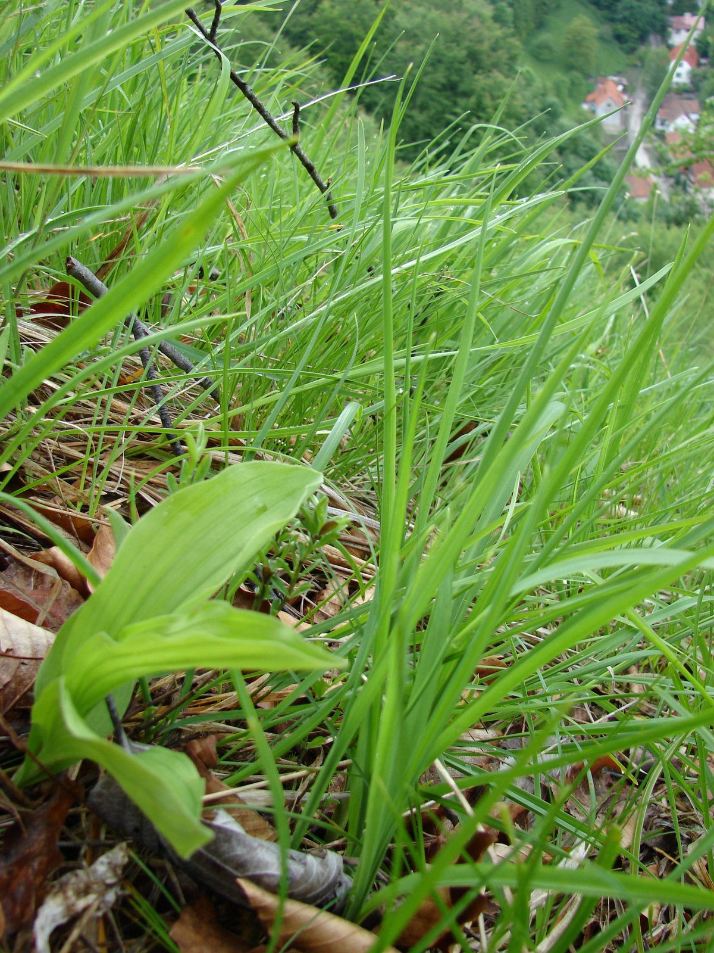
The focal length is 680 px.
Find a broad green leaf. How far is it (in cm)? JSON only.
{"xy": [185, 553], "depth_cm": 20.7}
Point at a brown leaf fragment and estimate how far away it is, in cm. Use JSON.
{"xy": [228, 853], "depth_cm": 19.7}
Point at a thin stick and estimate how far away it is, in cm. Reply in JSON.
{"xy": [262, 109], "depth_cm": 42.1}
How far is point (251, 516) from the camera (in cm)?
21.4
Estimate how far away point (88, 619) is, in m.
0.20
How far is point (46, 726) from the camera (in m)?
0.19
